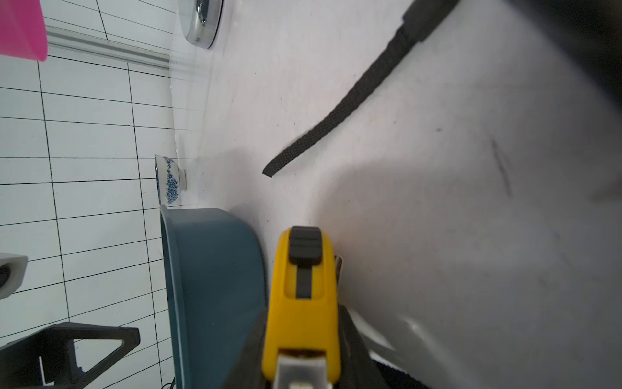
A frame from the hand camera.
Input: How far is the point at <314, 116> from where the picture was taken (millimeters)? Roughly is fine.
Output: 114
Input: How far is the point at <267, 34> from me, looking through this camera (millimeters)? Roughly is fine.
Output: 148
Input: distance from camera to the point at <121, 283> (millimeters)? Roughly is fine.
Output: 595
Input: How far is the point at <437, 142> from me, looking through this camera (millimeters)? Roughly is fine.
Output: 68
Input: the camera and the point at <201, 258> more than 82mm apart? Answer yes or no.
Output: yes
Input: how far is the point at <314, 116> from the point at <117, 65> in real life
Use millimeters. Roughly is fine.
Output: 767
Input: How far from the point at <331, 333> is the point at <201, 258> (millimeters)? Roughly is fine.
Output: 119
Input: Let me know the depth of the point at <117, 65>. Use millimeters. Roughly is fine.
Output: 600
